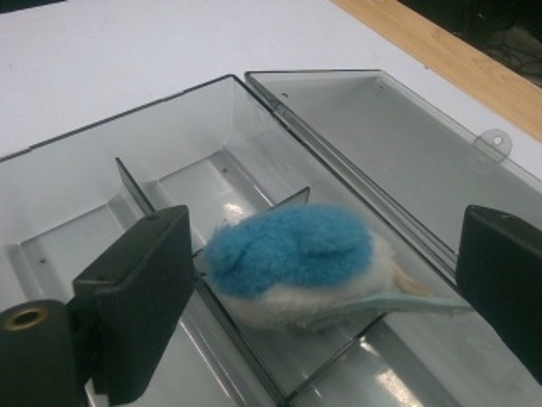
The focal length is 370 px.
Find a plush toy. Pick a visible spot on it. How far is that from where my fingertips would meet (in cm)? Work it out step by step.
Where the fingertips would meet: at (314, 224), depth: about 11.2 cm
Plush toy: at (302, 268), depth: about 10.8 cm
Forward = object depth - fingertip depth = 10.8 - 11.2 = -0.4 cm
Right of the fingertips: about -0.4 cm
Down from the fingertips: about 1.3 cm
Distance = sqrt(forward^2 + right^2 + down^2) = sqrt((-0.4)^2 + (-0.4)^2 + 1.3^2) = 1.4 cm
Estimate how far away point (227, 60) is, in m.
0.259
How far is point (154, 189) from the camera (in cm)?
18.3
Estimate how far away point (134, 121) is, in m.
0.154
